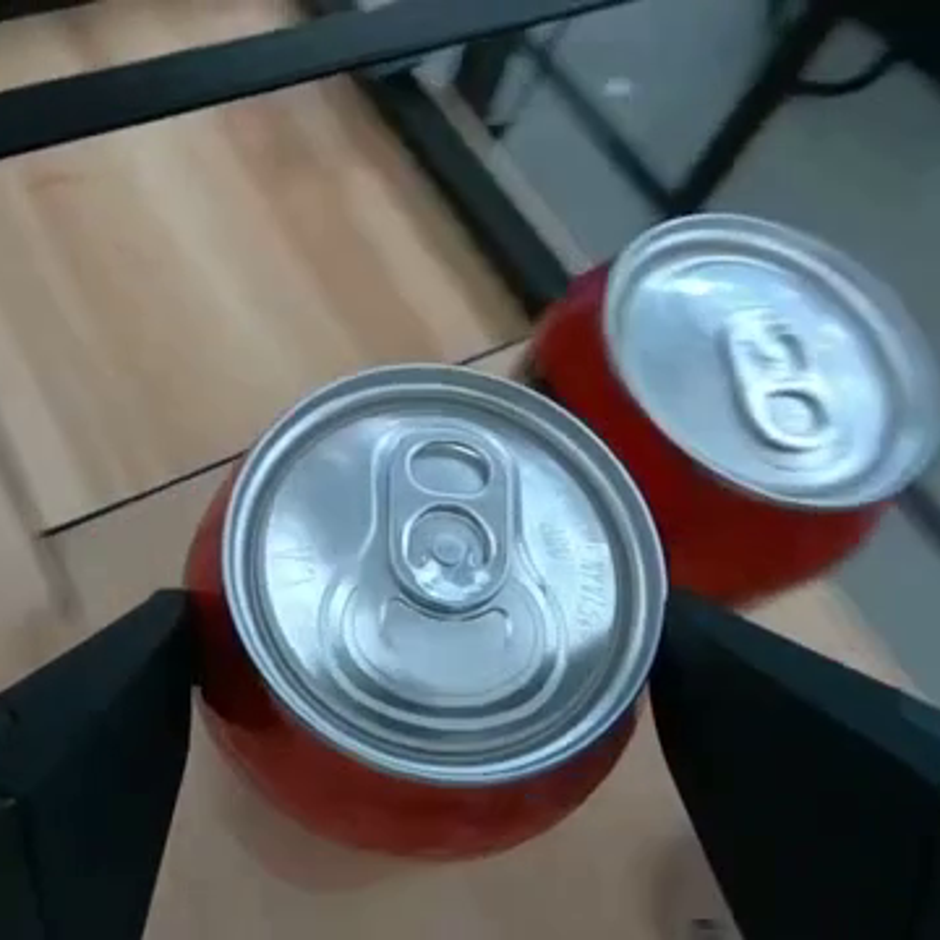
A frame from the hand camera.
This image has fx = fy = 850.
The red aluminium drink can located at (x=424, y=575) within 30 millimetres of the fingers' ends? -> yep
